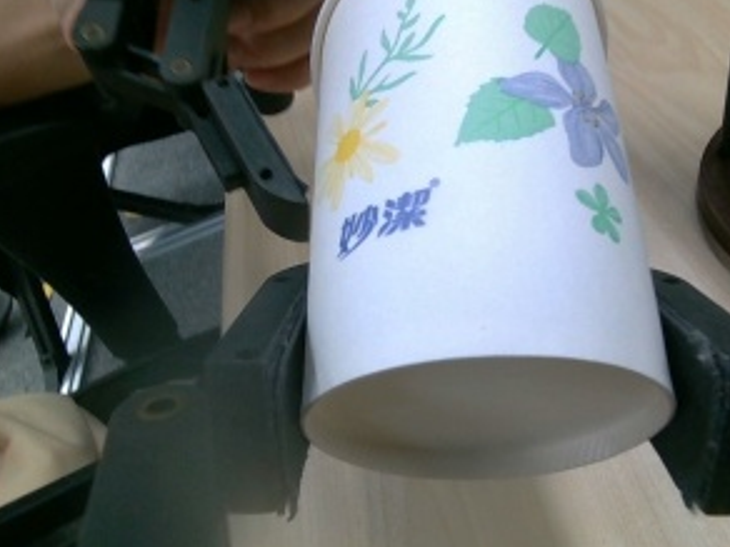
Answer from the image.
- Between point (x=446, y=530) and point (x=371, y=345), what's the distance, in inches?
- About 5.1 inches
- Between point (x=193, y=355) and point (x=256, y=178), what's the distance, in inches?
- About 13.7 inches
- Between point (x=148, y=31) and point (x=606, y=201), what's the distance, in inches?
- About 5.1 inches
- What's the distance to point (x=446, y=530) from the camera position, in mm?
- About 166 millimeters
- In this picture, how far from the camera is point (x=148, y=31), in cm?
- About 14.6 centimeters
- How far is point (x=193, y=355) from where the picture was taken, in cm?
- About 44.3 centimeters
